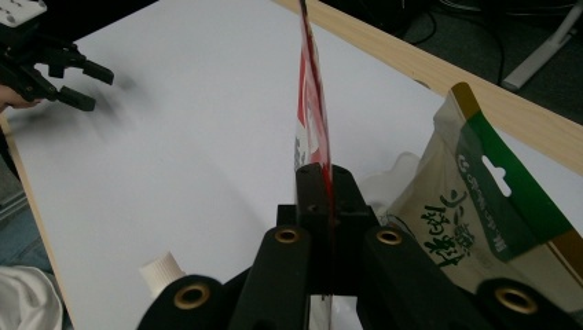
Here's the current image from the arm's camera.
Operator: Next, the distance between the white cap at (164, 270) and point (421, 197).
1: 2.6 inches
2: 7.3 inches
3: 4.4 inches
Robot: 2
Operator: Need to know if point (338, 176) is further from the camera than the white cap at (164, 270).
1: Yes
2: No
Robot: 2
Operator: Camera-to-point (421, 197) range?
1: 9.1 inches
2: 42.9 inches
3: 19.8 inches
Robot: 1
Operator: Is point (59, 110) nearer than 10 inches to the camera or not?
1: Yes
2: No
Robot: 2
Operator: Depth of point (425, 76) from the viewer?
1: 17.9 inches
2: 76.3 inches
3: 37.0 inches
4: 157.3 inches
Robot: 1
